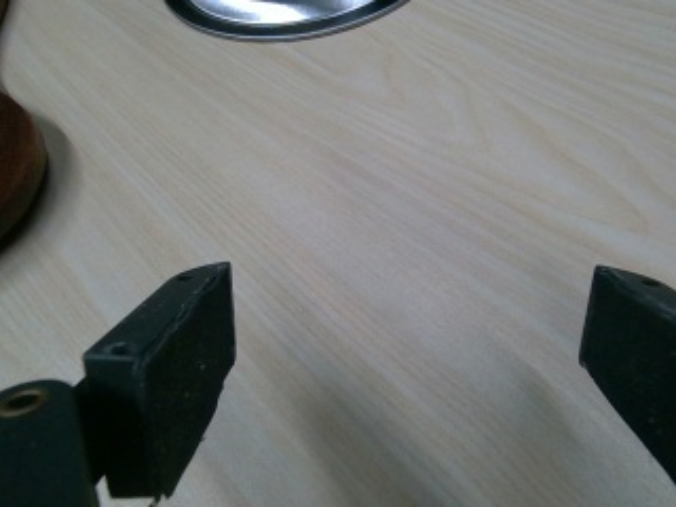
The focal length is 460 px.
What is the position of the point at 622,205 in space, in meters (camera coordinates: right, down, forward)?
(0.090, -0.015, 0.140)

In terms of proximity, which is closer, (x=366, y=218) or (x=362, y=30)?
(x=366, y=218)

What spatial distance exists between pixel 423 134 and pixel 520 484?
0.382 feet

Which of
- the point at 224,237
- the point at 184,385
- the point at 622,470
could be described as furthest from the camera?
the point at 224,237

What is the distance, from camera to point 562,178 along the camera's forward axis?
0.148m

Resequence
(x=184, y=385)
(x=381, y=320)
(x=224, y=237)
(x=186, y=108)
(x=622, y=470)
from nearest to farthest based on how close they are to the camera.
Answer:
1. (x=184, y=385)
2. (x=622, y=470)
3. (x=381, y=320)
4. (x=224, y=237)
5. (x=186, y=108)

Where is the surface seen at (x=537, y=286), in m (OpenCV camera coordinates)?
(0.057, 0.009, 0.129)

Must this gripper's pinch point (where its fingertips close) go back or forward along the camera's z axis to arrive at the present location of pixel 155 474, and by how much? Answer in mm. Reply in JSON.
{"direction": "back", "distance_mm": 48}

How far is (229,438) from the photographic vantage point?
0.118 m

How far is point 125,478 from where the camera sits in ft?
0.209

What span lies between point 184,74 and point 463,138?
124mm

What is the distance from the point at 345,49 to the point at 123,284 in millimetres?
132

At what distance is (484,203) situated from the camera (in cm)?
14.7

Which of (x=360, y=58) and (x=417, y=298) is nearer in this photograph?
(x=417, y=298)

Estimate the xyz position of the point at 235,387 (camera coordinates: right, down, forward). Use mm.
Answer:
(-27, 36, 125)

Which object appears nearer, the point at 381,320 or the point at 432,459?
the point at 432,459

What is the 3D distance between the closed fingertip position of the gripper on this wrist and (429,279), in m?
0.026

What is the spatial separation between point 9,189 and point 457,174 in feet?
0.492

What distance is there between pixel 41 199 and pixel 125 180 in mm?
31

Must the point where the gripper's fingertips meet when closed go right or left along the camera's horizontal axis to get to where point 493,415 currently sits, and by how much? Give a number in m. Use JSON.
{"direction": "right", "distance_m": 0.024}

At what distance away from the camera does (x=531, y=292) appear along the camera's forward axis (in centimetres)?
12.8

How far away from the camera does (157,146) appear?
180 mm

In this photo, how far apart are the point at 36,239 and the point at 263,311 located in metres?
0.088

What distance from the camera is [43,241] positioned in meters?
0.162

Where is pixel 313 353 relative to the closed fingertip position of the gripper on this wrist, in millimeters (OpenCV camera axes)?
(-22, 21, 15)

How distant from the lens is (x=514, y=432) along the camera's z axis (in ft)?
0.359

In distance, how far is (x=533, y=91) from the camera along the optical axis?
0.171 meters
